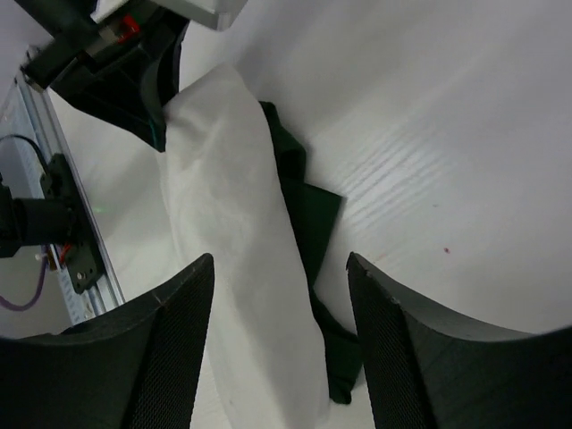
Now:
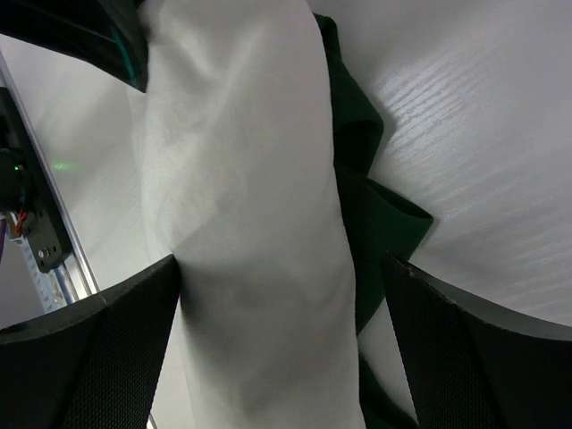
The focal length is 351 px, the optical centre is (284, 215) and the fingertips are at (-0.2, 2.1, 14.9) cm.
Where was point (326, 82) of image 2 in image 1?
[267, 131]
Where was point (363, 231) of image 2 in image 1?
[301, 210]
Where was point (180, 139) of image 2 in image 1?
[190, 164]
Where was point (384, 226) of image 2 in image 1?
[312, 205]
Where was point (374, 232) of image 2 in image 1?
[307, 209]
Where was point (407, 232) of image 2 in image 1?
[327, 205]
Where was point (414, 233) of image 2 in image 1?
[332, 205]
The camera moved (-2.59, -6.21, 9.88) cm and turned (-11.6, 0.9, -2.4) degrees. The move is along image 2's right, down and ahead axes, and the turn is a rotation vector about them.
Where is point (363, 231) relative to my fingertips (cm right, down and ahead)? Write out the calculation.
Match in image 1: (301, 210)
Lens distortion: small
Corrected for the turn = (301, 210) rotated by (11.6, -0.9, 2.4) degrees = (298, 138)
Shift in y = 138 − 231 = -93 px
Pixels from centre = 138 − 215 = -77 px
Depth = (focal length × move down − pixels from centre × move ahead) ÷ shift = (351 × (-6.21) − (-77) × 9.88) ÷ (-93) = (-2179.71 − (-760.76)) ÷ (-93) = -1418.95 ÷ (-93) = 15.3 cm
Right of the camera = (x − centre x) × depth ÷ focal length = (363 − 284) × 15.3 ÷ 351 = 3.4 cm
Down from the camera = (y − centre y) × depth ÷ focal length = (231 − 215) × 15.3 ÷ 351 = 0.7 cm
From the fingertips = (right, down, depth) − fingertips = (3.4, 0.7, 15.3) − (-0.2, 2.1, 14.9) = (3.6, -1.4, 0.4) cm
Between the fingers? maybe
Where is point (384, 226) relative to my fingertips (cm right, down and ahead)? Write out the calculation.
Match in image 1: (312, 205)
Lens distortion: small
Corrected for the turn = (312, 205) rotated by (11.6, -0.9, 2.4) degrees = (309, 134)
Shift in y = 134 − 226 = -92 px
Pixels from centre = 134 − 215 = -81 px
Depth = (focal length × move down − pixels from centre × move ahead) ÷ shift = (351 × (-6.21) − (-81) × 9.88) ÷ (-92) = (-2179.71 − (-800.28)) ÷ (-92) = -1379.43 ÷ (-92) = 15.0 cm
Right of the camera = (x − centre x) × depth ÷ focal length = (384 − 284) × 15.0 ÷ 351 = 4.3 cm
Down from the camera = (y − centre y) × depth ÷ focal length = (226 − 215) × 15.0 ÷ 351 = 0.5 cm
From the fingertips = (right, down, depth) − fingertips = (4.3, 0.5, 15.0) − (-0.2, 2.1, 14.9) = (4.5, -1.6, 0.1) cm
Between the fingers? maybe
